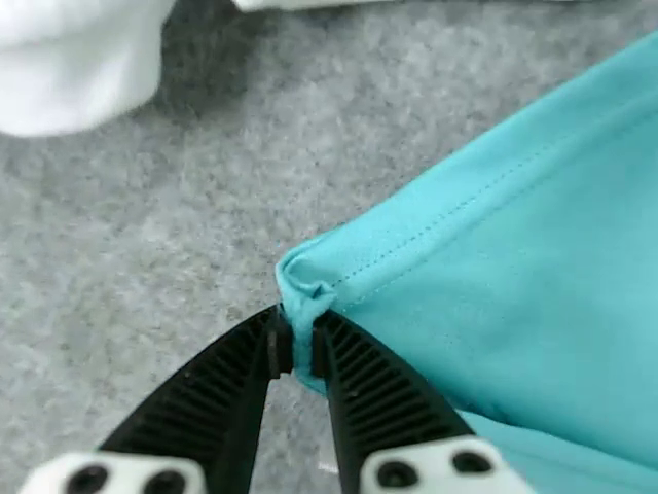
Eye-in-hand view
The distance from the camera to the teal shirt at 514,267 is 12.4 cm.
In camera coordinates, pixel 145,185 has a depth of 12.5 cm.
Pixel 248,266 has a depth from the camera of 13.0 cm.
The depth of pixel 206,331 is 13.5 cm.
